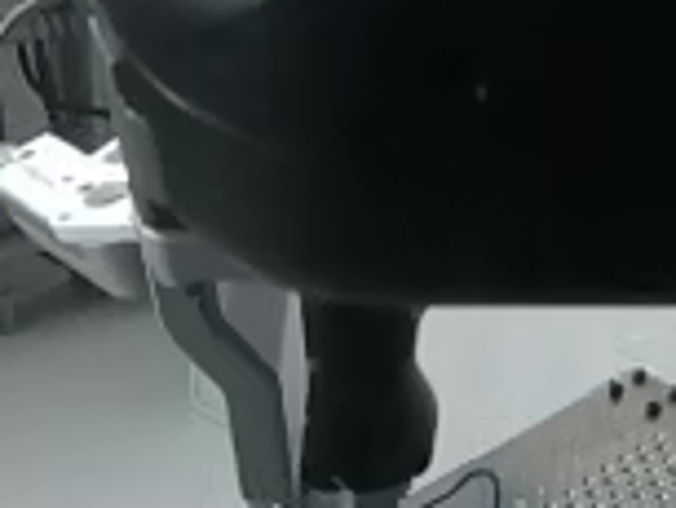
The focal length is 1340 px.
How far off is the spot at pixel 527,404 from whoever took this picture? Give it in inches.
That's 64.0 in.
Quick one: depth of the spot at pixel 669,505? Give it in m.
Around 0.776 m.
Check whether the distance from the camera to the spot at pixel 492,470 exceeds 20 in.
Yep.
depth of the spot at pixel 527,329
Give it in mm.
Approximately 1596 mm.
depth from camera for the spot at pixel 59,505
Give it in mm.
Roughly 1868 mm from the viewpoint.
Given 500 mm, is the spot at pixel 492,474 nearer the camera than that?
Nope.
